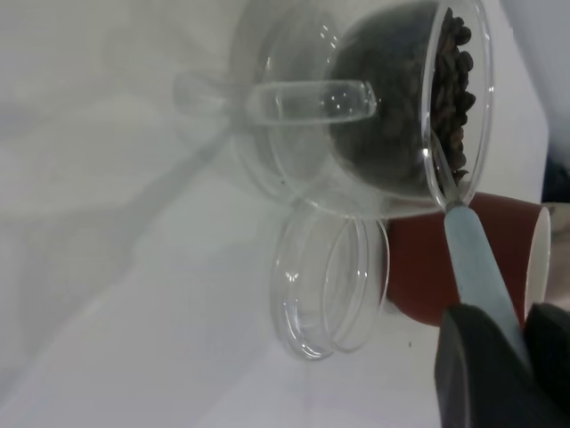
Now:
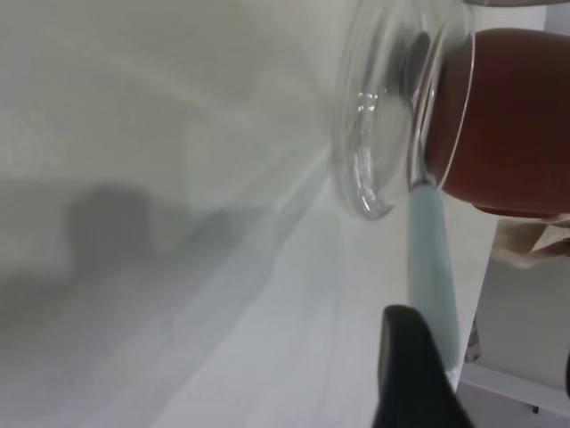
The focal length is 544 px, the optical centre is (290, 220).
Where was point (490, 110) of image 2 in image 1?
[423, 259]
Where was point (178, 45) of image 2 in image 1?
[157, 287]
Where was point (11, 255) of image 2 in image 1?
[68, 409]
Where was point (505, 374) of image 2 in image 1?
out of view
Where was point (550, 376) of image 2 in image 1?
out of view
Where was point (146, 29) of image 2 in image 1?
[137, 286]
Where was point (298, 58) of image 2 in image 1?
[242, 266]
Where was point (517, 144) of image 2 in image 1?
[445, 285]
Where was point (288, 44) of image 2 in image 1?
[232, 261]
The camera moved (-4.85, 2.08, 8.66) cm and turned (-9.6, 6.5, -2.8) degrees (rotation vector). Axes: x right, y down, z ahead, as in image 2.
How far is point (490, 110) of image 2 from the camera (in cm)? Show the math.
In image 1: (423, 259)
Lens distortion: small
Corrected for the turn = (423, 259) rotated by (9.6, -6.5, 2.8) degrees = (359, 173)
Disparity in x = 359 - 490 = -131 px
Pixels from centre = 359 - 290 = 69 px
Depth = (focal length * move right - pixels from centre * move ahead) / disparity = (544 * (-4.85) - 69 * 8.66) / (-131) = (-2638.4 - 597.54) / (-131) = -3235.94 / (-131) = 24.7 cm
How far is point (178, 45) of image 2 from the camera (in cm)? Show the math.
In image 1: (157, 287)
Lens distortion: small
Corrected for the turn = (157, 287) rotated by (9.6, -6.5, 2.8) degrees = (89, 188)
Disparity in y = 188 - 45 = 143 px
Pixels from centre = 188 - 220 = -32 px
Depth = (focal length * move down - pixels from centre * move ahead) / disparity = (544 * 2.08 - (-32) * 8.66) / 143 = (1131.52 - (-277.12)) / 143 = 1408.64 / 143 = 9.9 cm
